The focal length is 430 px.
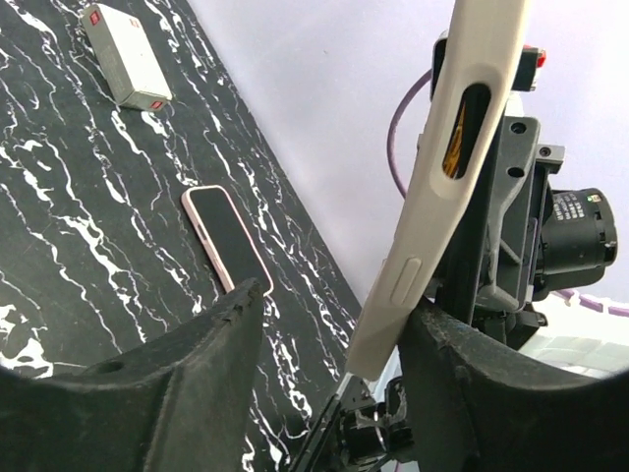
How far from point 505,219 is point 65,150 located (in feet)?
1.247

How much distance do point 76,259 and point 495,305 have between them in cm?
32.8

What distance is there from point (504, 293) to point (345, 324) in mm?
507

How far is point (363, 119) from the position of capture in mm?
693

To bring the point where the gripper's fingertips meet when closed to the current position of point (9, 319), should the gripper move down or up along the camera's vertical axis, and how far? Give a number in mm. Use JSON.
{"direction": "down", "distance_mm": 39}

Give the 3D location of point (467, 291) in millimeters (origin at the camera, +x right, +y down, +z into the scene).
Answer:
(55, 20, 149)

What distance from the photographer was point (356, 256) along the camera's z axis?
2.512 feet

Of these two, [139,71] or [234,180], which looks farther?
[234,180]

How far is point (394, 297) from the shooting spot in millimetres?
109

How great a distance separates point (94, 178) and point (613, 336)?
48.4cm

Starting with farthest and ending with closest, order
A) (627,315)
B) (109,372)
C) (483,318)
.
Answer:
1. (627,315)
2. (483,318)
3. (109,372)

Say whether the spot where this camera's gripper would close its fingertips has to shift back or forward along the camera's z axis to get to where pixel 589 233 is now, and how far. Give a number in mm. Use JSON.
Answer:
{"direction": "forward", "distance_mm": 122}

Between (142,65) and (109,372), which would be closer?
(109,372)

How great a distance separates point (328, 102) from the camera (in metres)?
0.705

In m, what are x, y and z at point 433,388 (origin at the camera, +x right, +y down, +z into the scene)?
(0.017, 0.022, 0.059)

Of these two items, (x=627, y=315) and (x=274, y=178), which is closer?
(x=627, y=315)

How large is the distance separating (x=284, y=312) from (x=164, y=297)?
18.5 cm

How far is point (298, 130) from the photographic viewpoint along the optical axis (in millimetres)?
740

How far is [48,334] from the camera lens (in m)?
0.317

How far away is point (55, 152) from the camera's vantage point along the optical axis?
1.273ft

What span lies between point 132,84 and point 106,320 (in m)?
0.256

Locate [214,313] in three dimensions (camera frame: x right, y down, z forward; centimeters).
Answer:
(-2.5, 1.9, 10.6)

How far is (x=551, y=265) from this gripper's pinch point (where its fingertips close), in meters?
0.209

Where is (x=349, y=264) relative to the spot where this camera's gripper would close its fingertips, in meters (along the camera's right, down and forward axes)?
(0.059, 0.031, 0.613)

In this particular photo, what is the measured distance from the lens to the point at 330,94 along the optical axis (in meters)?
0.701

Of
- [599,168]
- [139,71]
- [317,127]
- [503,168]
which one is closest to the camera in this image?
[503,168]

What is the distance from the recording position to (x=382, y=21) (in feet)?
2.091
